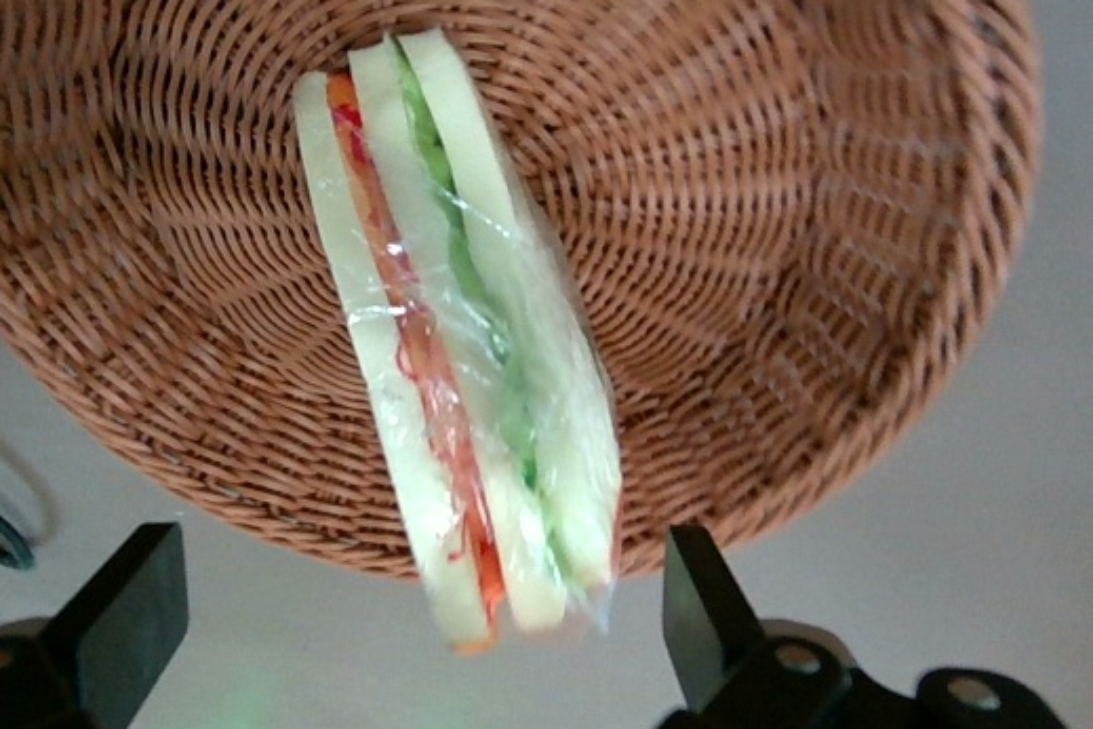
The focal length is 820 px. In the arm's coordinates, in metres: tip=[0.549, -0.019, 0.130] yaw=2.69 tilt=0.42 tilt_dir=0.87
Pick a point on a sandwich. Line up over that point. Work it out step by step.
Sandwich: pixel (458, 352)
Spot straight below the gripper: (456, 407)
Gap right in the picture ≈ -0.001 m
Gap up in the picture ≈ 0.009 m
Picture right, in the arm's axes = (cos(yaw), sin(yaw)) = (cos(2.69), sin(2.69)) = (-0.900, 0.436)
Picture up, in the arm's axes = (-sin(yaw), cos(yaw)) = (-0.436, -0.900)
Move = gap right × picture right + gap up × picture up = -0.001 × (-0.900, 0.436) + 0.009 × (-0.436, -0.900) = (-0.003, -0.009) m
Target = tip + move = (0.549, -0.019) + (-0.003, -0.009) = (0.546, -0.028) m
Distance to move = √((-0.003)² + (-0.009)²) = 0.009 m
Lined up before moving (within 0.02 m)? 0.009 < 0.02, so yes
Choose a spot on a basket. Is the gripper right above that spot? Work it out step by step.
Basket: pixel (773, 74)
Spot straight below the gripper: (456, 407)
Gap right in the picture ≈ 0.078 m
Gap up in the picture ≈ 0.056 m
Picture right, in the arm's axes = (cos(yaw), sin(yaw)) = (cos(2.69), sin(2.69)) = (-0.900, 0.436)
Picture up, in the arm's axes = (-sin(yaw), cos(yaw)) = (-0.436, -0.900)
Move = gap right × picture right + gap up × picture up = 0.078 × (-0.900, 0.436) + 0.056 × (-0.436, -0.900) = (-0.095, -0.016) m
Target = tip + move = (0.549, -0.019) + (-0.095, -0.016) = (0.454, -0.035) m
Distance to move = √((-0.095)² + (-0.016)²) = 0.096 m
Lined up (within 0.02 m)? 0.096 ≥ 0.02, so no
